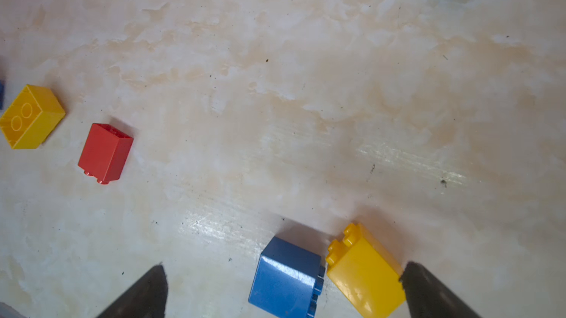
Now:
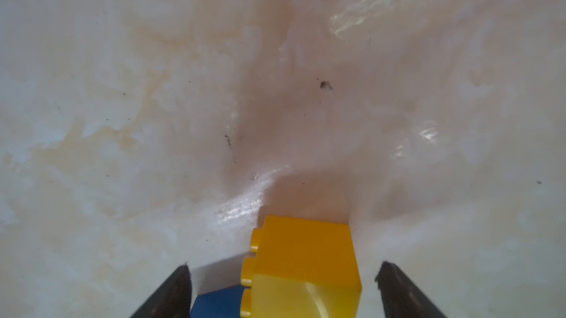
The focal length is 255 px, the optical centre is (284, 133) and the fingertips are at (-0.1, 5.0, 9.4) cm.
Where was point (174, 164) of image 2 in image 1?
[334, 156]
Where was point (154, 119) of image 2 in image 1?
[345, 128]
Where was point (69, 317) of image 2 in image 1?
[182, 184]
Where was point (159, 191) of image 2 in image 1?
[313, 162]
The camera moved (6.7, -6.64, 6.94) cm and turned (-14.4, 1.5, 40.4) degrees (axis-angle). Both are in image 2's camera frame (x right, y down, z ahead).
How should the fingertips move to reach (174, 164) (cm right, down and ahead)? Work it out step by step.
Match in image 1: (334, 156)
Lens distortion: small
Corrected for the turn = (334, 156) rotated by (14.4, -1.5, -40.4) degrees = (310, 60)
Shift in x = 310 - 174 = 136 px
Pixels from centre = 310 - 284 = 26 px
Depth = (focal length × move right - pixels from centre × move ahead) / shift = (255 × 6.7 - 26 × 6.94) / 136 = (1708.5 - 180.44) / 136 = 1528.06 / 136 = 11.2 cm
Right of the camera = (x - centre x) × depth / focal length = (174 - 284) × 11.2 / 255 = -4.8 cm
Down from the camera = (y - centre y) × depth / focal length = (164 - 133) × 11.2 / 255 = 1.4 cm
From the fingertips = (right, down, depth) - fingertips = (-4.8, 1.4, 11.2) - (-0.1, 5.0, 9.4) = (-4.7, -3.6, 1.8) cm
Between the fingers? no
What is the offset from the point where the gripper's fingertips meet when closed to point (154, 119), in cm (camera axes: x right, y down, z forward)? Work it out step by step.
Match in image 1: (345, 128)
Lens distortion: small
Corrected for the turn = (345, 128) rotated by (14.4, -1.5, -40.4) degrees = (301, 29)
Shift in x = 301 - 154 = 147 px
Pixels from centre = 301 - 284 = 17 px
Depth = (focal length × move right - pixels from centre × move ahead) / shift = (255 × 6.7 - 17 × 6.94) / 147 = (1708.5 - 117.98) / 147 = 1590.52 / 147 = 10.8 cm
Right of the camera = (x - centre x) × depth / focal length = (154 - 284) × 10.8 / 255 = -5.5 cm
Down from the camera = (y - centre y) × depth / focal length = (119 - 133) × 10.8 / 255 = -0.6 cm
From the fingertips = (right, down, depth) - fingertips = (-5.5, -0.6, 10.8) - (-0.1, 5.0, 9.4) = (-5.4, -5.6, 1.4) cm
Between the fingers? no
